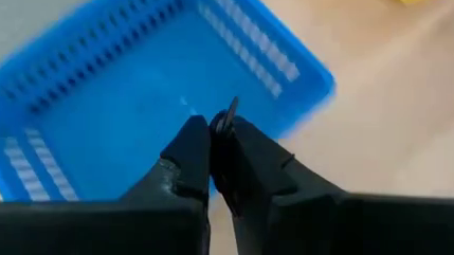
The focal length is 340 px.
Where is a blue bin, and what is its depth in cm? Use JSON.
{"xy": [173, 44], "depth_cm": 22.8}
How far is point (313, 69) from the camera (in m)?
0.162
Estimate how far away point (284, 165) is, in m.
0.071
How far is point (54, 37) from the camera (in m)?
0.182
